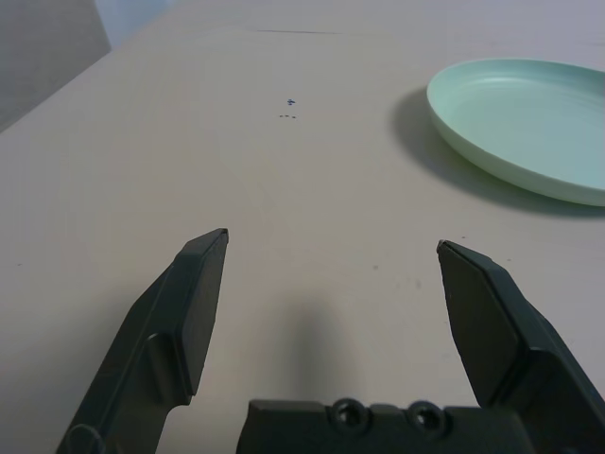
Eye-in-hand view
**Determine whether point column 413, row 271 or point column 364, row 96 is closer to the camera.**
point column 413, row 271

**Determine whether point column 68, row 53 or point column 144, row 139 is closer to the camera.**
point column 144, row 139

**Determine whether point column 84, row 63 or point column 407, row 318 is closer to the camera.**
point column 407, row 318

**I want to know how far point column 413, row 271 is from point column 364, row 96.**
20.1 centimetres

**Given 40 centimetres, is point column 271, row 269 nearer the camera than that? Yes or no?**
yes

